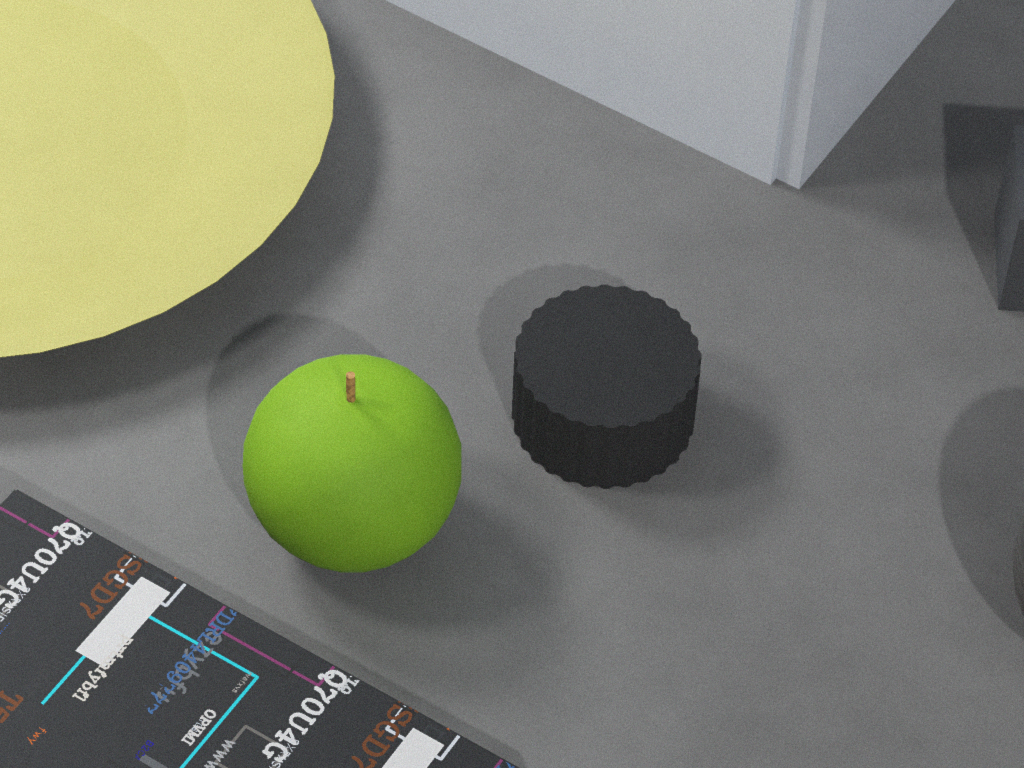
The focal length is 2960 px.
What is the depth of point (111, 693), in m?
0.765
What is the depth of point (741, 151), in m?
0.922
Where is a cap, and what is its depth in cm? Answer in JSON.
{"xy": [605, 386], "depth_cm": 83.5}
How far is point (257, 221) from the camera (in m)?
0.882
